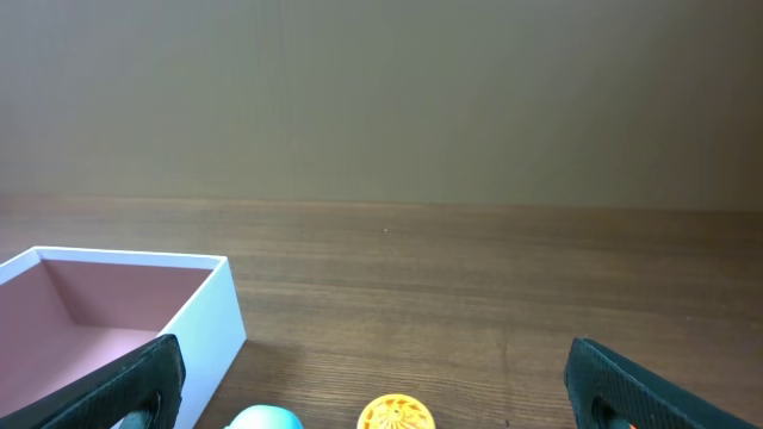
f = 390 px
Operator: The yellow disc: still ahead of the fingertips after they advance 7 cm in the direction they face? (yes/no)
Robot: Yes.
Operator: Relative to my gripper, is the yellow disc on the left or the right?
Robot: Right.
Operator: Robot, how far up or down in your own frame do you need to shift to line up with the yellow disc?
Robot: Down 16.2 cm.
